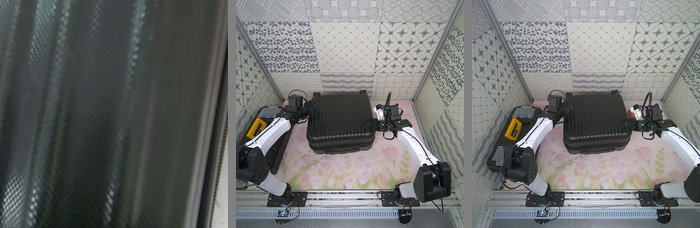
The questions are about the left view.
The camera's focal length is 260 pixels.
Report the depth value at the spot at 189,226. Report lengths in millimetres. About 87mm
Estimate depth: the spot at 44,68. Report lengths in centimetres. About 8.1cm
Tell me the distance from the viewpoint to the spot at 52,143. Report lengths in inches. About 3.1in
